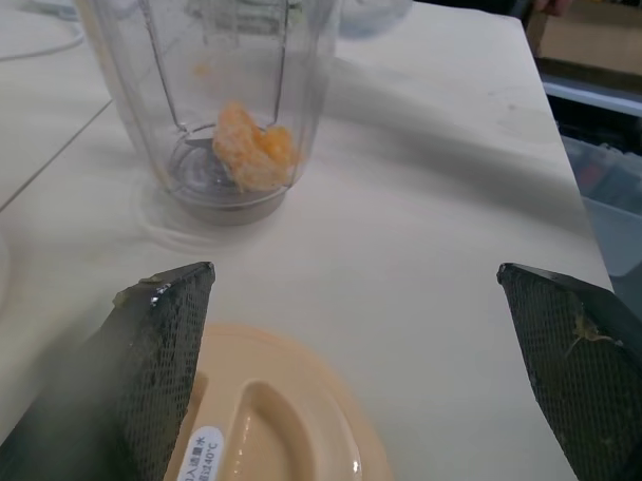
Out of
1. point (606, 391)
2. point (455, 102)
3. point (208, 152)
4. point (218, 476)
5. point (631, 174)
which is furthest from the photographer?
point (631, 174)

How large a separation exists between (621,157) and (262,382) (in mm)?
1378

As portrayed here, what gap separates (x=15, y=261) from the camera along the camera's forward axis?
0.228 meters

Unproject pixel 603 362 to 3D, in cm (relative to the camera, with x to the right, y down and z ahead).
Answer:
(4.3, 1.9, 6.3)

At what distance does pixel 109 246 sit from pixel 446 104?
0.314 metres

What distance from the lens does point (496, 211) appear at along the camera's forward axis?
0.294 meters

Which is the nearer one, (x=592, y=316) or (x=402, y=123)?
(x=592, y=316)

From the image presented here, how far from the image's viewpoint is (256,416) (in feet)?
0.553

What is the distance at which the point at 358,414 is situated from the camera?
0.166m

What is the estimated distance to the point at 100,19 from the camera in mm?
153

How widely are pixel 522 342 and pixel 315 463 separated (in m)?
0.097

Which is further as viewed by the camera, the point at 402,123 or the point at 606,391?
the point at 402,123

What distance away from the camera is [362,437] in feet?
0.525

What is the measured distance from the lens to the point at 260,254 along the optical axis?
0.248 m

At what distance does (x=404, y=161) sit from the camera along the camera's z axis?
0.321 m

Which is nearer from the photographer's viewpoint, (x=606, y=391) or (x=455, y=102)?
(x=606, y=391)

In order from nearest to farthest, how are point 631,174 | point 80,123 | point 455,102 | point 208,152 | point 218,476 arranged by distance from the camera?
1. point 218,476
2. point 208,152
3. point 80,123
4. point 455,102
5. point 631,174

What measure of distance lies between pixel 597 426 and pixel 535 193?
11.16 inches

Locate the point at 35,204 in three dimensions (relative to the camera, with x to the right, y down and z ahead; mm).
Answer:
(-179, -23, 258)

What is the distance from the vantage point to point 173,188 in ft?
0.733

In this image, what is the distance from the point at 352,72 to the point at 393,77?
42 mm

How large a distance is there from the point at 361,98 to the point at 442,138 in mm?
83

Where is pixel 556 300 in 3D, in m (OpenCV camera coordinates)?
(0.043, 0.011, 0.076)
